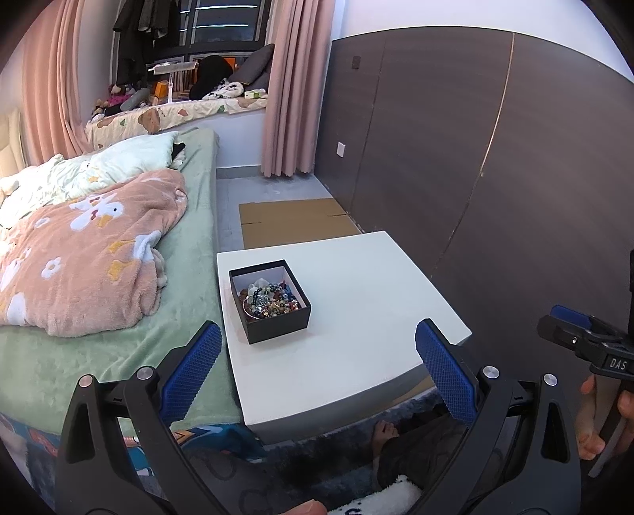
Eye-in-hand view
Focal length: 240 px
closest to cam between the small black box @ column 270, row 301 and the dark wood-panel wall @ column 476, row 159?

The small black box

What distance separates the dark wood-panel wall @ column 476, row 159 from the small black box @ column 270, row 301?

79.5 cm

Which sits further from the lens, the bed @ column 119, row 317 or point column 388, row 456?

Point column 388, row 456

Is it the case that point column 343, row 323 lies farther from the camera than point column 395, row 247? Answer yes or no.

No

